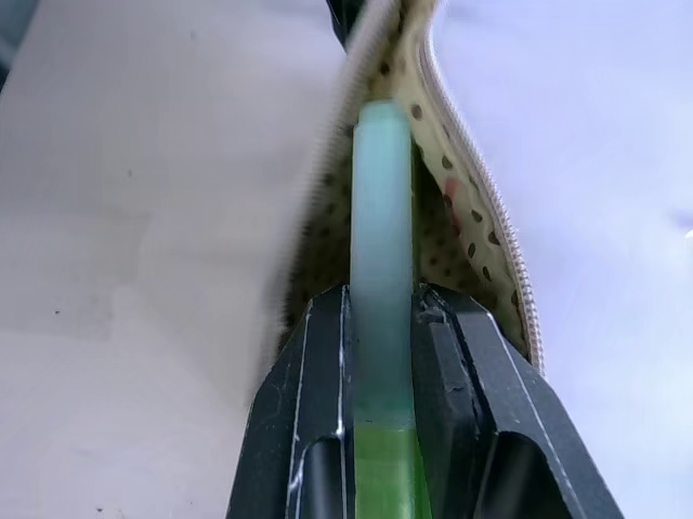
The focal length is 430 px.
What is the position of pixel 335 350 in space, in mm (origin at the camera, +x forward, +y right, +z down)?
(69, -1, 15)

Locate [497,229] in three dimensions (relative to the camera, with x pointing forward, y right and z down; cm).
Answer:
(10.1, 3.7, -0.7)

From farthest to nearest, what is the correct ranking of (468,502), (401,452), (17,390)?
(17,390) → (401,452) → (468,502)

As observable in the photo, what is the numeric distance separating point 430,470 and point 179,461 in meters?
0.130

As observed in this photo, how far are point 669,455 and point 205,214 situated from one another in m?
0.242

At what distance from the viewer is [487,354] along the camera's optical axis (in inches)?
2.60

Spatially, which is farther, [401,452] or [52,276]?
[52,276]

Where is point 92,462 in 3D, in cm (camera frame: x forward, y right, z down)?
(15.9, -9.4, 7.7)

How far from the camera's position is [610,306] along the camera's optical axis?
0.212m

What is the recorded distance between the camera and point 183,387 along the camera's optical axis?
0.170m

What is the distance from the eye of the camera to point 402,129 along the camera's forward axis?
0.100 meters

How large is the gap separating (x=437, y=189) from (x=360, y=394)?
0.055 meters

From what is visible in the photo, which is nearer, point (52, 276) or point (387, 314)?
point (387, 314)

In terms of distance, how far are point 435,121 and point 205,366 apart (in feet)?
0.425

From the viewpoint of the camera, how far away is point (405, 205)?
94 mm

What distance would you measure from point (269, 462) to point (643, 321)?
22.7 cm

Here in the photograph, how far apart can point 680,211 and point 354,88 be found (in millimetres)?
230

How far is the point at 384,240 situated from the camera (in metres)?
0.092

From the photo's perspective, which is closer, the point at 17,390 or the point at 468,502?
the point at 468,502

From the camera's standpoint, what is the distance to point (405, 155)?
0.098 m

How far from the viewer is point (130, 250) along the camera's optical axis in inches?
7.02

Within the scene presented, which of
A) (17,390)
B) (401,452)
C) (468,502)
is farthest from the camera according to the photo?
(17,390)

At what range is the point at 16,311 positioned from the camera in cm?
16.6
